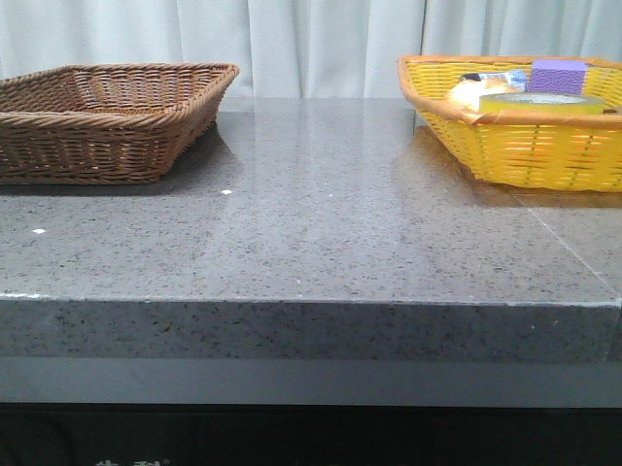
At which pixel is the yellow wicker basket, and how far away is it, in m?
(570, 149), 0.344 m
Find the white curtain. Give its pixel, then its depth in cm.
(278, 49), 79.9 cm
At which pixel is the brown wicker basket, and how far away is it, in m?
(71, 123), 0.352 m
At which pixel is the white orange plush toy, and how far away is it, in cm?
(466, 93), 58.3 cm
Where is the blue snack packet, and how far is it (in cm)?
(515, 80), 63.4 cm
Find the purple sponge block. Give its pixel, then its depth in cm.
(543, 76), 59.2 cm
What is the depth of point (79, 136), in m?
0.362
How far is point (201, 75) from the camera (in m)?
0.659
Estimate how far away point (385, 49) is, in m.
0.800
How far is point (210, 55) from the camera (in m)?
0.812
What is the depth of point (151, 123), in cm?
35.7
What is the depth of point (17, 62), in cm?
82.6
